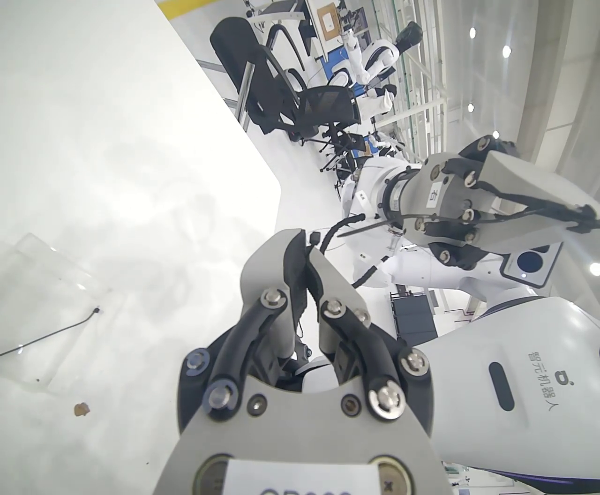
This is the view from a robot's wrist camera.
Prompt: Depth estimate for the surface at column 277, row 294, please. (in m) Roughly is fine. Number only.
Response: 0.1

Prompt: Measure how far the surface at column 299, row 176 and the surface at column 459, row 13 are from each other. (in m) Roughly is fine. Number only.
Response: 4.5

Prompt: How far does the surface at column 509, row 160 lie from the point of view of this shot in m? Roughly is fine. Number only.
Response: 0.1

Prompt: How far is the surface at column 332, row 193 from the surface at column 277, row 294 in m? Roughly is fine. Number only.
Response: 4.2

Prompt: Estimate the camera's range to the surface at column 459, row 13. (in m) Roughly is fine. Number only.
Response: 3.6

